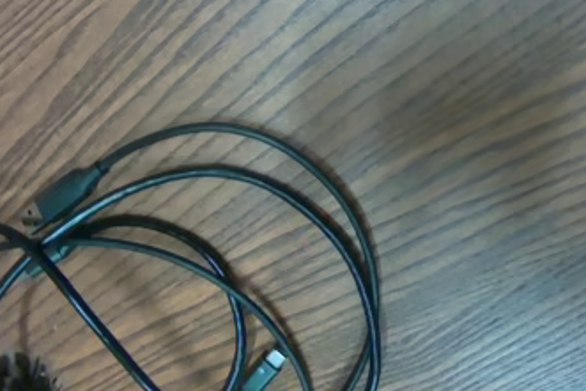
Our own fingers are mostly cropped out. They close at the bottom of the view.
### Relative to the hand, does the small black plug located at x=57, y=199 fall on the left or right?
Left

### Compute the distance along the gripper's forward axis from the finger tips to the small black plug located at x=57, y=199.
Approximately 16.8 cm

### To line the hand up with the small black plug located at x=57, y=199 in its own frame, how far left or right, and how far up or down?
13.3 cm left and 4.9 cm down

